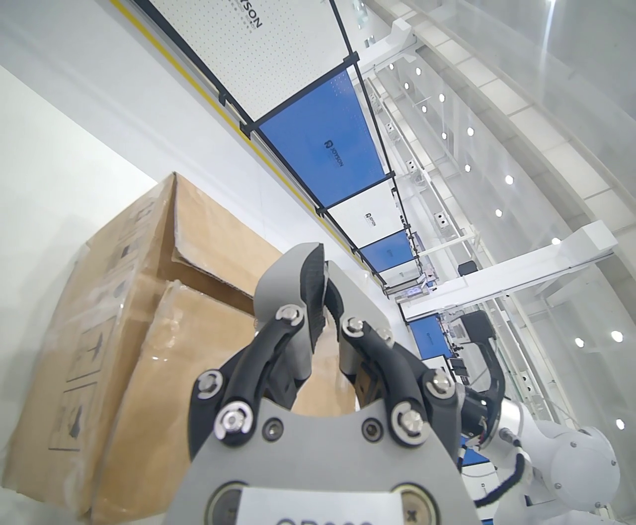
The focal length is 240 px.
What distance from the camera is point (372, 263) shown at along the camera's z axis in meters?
5.328

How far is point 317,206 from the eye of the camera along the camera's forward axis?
3421mm

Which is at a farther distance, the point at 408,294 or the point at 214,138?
the point at 408,294

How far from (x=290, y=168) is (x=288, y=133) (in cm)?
43.2

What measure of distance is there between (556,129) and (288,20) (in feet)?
21.104

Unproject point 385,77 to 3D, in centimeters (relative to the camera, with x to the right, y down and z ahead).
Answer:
(193.0, -584.9, 726.1)

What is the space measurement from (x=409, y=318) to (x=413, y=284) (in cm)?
143.8

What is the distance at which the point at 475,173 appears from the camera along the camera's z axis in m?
7.040

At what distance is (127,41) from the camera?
122.7 cm

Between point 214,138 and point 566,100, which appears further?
point 566,100

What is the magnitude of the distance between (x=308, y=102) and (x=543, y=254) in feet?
21.982

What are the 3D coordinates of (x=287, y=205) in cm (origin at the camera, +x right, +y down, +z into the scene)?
(-39.2, -63.1, 258.0)

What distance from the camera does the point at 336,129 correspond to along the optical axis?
2.424 metres

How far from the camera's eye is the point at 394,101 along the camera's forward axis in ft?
23.320

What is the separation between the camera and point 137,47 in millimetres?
1284

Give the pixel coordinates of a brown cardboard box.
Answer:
[148, 298]

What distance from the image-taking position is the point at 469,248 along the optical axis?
6.960 m

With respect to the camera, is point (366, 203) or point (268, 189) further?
point (366, 203)
